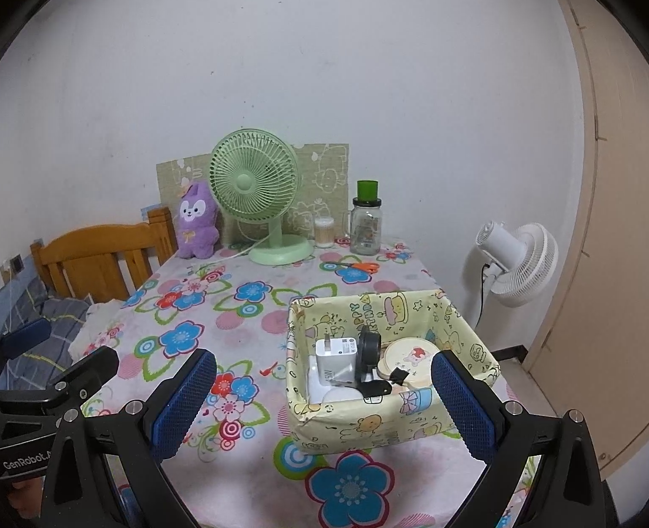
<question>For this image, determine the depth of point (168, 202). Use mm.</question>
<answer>Somewhere near 706 mm.</answer>
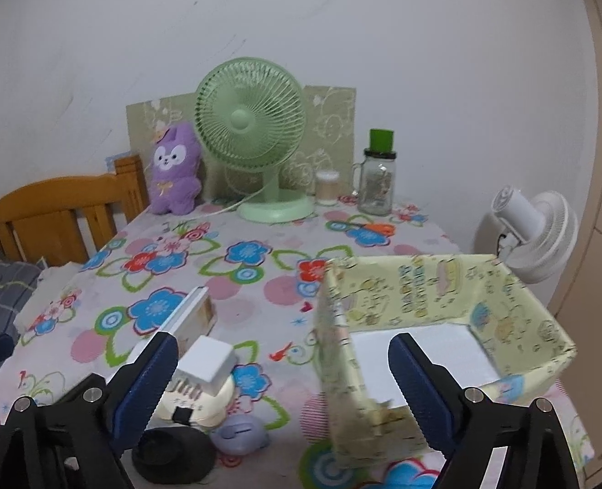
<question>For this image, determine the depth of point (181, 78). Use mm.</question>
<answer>Somewhere near 564 mm.</answer>
